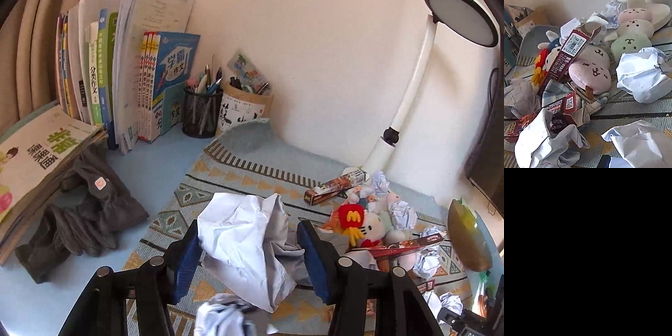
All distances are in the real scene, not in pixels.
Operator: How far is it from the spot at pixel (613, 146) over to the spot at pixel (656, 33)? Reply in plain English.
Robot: The segment joining the spot at pixel (613, 146) and the spot at pixel (656, 33) has a length of 8 in.
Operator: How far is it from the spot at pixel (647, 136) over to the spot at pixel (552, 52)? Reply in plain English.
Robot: The segment joining the spot at pixel (647, 136) and the spot at pixel (552, 52) has a length of 9 in.
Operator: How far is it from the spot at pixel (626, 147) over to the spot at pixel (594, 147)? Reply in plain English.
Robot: The segment joining the spot at pixel (626, 147) and the spot at pixel (594, 147) has a length of 3 in.
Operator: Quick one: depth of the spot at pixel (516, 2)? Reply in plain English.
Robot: The distance between the camera and the spot at pixel (516, 2) comes out to 23 in.
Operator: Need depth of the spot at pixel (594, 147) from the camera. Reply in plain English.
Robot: In camera coordinates, the spot at pixel (594, 147) has a depth of 6 in.
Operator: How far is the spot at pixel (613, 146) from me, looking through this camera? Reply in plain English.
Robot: The spot at pixel (613, 146) sits 6 in from the camera.
